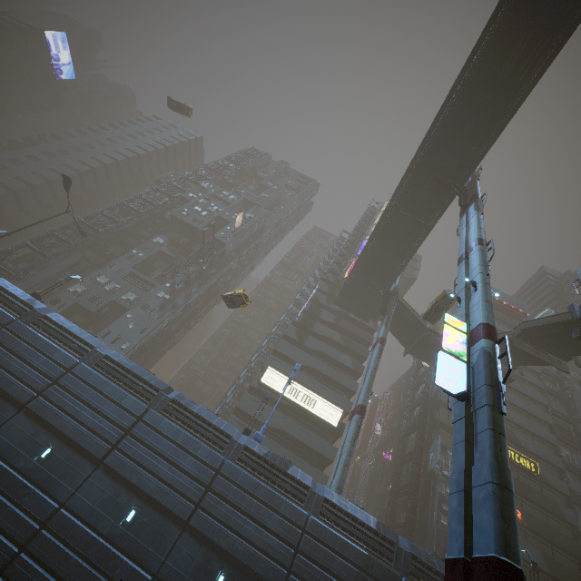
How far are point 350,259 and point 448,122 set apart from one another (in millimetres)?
27845

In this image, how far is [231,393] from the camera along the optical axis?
39750 mm

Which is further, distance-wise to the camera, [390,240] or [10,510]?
[390,240]

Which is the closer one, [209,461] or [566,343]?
[209,461]

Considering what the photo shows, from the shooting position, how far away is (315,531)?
55.5ft

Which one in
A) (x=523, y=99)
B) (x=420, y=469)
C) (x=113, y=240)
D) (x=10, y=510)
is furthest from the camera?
(x=113, y=240)

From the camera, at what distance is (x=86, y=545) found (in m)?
14.2

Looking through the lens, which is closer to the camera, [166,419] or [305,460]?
[166,419]

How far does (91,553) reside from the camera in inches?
555

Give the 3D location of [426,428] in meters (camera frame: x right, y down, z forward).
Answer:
(17.45, 17.68, 37.34)

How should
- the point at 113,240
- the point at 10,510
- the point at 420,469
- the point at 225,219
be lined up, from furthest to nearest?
the point at 225,219 > the point at 113,240 > the point at 420,469 > the point at 10,510

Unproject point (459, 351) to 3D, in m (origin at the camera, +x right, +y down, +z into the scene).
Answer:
(7.43, 2.69, 12.75)

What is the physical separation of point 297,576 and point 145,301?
3616 centimetres

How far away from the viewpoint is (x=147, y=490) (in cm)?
1623

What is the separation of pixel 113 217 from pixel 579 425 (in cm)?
7756

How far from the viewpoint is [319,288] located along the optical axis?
49.1m

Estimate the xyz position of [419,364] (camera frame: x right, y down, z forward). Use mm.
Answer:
(21765, 12448, 48875)

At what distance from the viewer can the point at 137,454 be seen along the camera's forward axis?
56.6 feet

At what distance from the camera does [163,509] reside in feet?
52.5

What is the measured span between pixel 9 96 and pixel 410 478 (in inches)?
4271

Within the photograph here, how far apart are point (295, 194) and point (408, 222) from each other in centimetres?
4624

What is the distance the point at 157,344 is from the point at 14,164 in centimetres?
4625

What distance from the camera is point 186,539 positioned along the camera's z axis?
1544 cm
